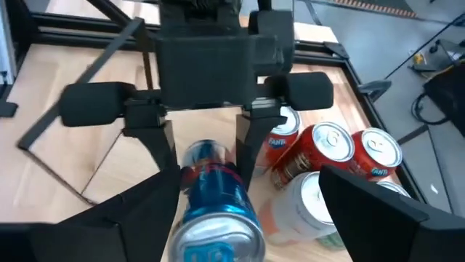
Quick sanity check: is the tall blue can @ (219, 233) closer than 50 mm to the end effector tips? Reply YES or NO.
YES
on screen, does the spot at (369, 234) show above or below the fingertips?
below
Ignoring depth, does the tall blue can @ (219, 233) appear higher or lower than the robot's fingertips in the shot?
lower
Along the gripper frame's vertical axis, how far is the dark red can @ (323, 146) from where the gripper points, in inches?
down 2.2 in
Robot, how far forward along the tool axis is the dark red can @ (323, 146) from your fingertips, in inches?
approx. 6.0 in
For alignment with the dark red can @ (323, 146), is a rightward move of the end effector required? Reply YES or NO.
YES
